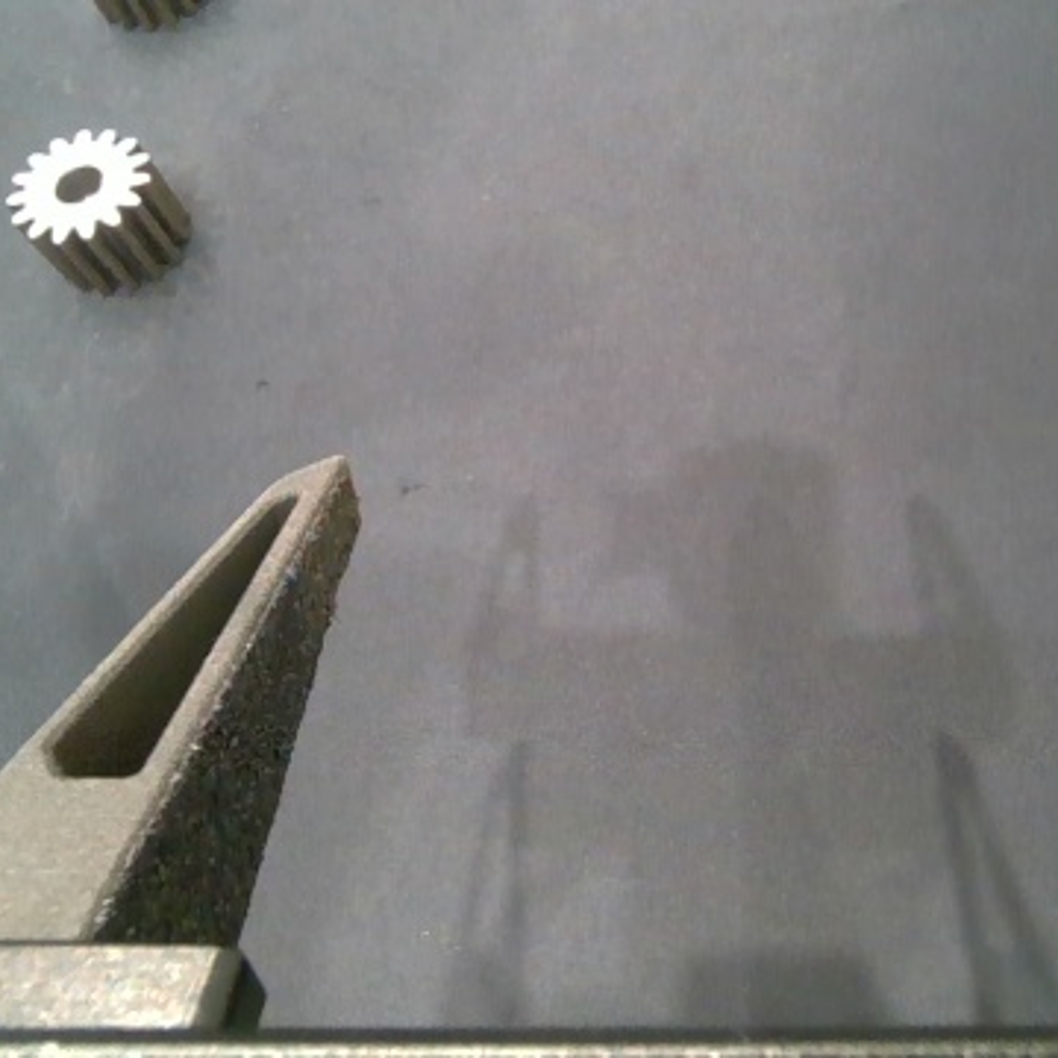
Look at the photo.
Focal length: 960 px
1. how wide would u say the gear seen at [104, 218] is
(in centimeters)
4.0 cm
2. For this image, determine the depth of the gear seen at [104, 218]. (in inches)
Close to 10.6 in.
